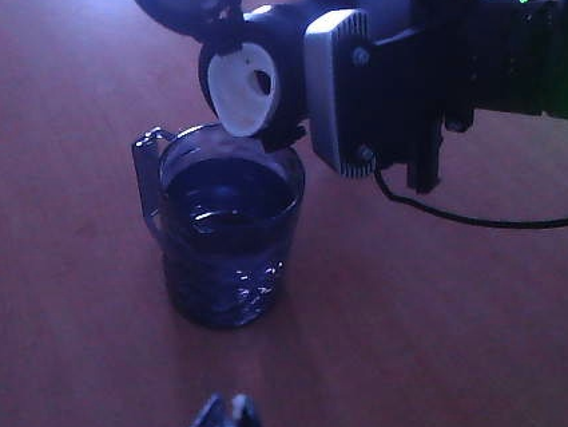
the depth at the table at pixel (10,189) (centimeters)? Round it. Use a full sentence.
Along the camera's viewing axis, the table at pixel (10,189) is 41 centimeters out.
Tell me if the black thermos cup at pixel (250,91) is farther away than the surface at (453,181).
No
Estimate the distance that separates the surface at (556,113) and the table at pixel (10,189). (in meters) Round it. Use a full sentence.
A string stretched from the surface at (556,113) to the table at pixel (10,189) would measure 0.34 meters.
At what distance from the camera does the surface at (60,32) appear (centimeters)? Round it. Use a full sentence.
In this image, the depth of the surface at (60,32) is roughly 53 centimeters.
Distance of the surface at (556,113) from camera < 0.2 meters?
No
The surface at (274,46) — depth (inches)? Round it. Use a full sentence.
The surface at (274,46) sits 11 inches from the camera.
